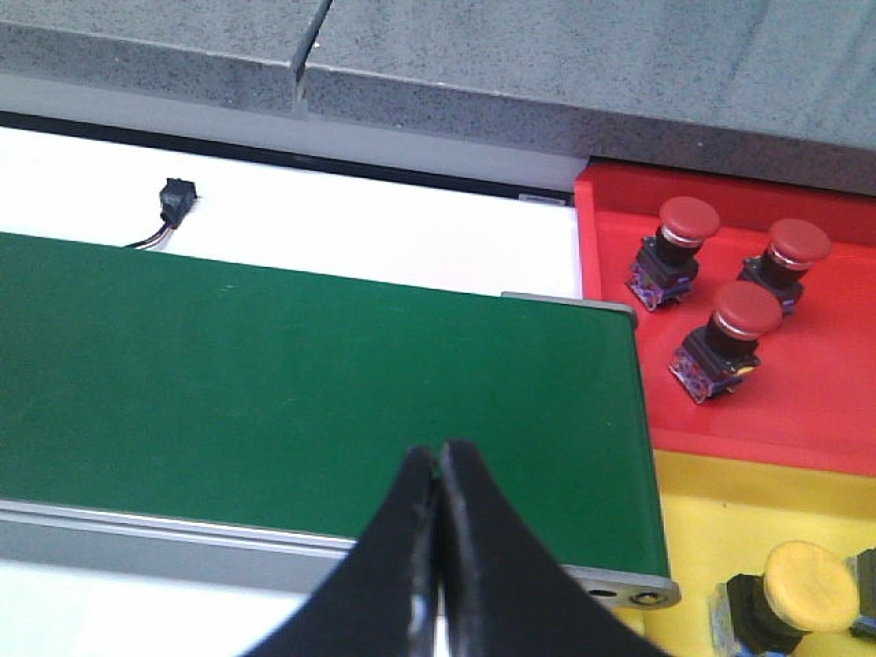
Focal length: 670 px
How far forward along the gripper's axis does the red tray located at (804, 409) sit relative to the gripper's fingertips?
[A] 133.9 centimeters
[B] 290.2 centimeters
[C] 28.5 centimeters
[D] 61.8 centimeters
=> C
How far is the red button located at (798, 240) displaced sideways from the gripper fingers?
[A] right 22.2 centimeters
[B] left 22.2 centimeters
=> A
Please say if the red tray is on the left or right of the tool.
[A] right
[B] left
=> A
What is the projected distance from the fingertips to the red button located at (798, 240) along the approach direction?
[A] 49.9 centimeters
[B] 20.0 centimeters
[C] 31.6 centimeters
=> C
